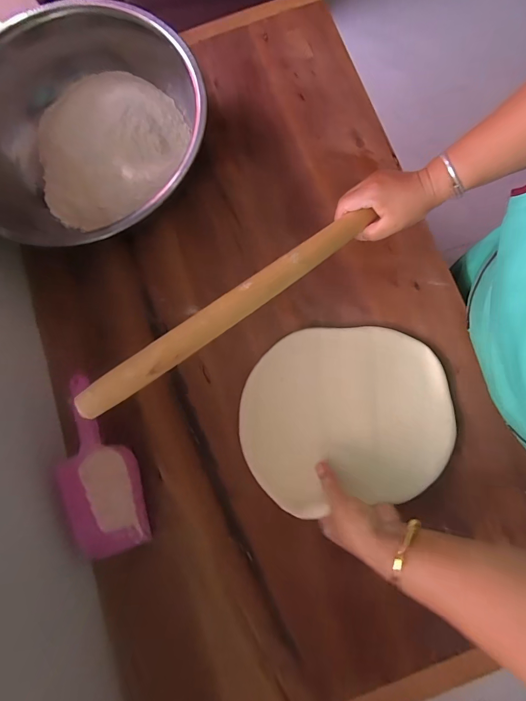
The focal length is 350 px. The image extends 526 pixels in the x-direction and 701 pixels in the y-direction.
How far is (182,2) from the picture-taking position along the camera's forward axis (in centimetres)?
113.5

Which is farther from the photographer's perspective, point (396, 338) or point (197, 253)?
point (197, 253)

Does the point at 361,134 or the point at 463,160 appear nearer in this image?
the point at 463,160

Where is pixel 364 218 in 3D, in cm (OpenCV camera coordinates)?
(12.8, -16.7, 40.4)

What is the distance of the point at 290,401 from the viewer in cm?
49.0

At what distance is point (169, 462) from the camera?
0.538 meters

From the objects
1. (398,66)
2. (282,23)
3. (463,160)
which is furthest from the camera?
(398,66)

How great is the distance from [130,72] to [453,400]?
2.280 feet

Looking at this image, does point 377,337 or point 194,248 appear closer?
point 377,337

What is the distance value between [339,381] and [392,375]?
7.4cm

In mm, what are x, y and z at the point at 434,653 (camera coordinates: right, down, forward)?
(221, 371, 473)

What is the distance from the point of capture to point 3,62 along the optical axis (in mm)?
466

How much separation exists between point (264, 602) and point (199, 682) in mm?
112

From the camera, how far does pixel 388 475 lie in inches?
17.97

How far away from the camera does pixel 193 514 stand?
1.741ft

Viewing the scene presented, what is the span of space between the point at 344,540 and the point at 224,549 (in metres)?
0.201

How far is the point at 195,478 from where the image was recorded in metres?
0.546

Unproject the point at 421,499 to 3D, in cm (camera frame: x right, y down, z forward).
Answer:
(20.3, 18.1, 44.7)

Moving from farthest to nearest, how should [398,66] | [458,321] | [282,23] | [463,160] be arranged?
[398,66] > [282,23] > [458,321] > [463,160]

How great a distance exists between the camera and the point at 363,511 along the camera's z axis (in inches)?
16.23

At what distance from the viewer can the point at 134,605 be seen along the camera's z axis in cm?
52.9

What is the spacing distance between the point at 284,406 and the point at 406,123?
58.84 inches

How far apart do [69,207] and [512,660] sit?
72.5 centimetres
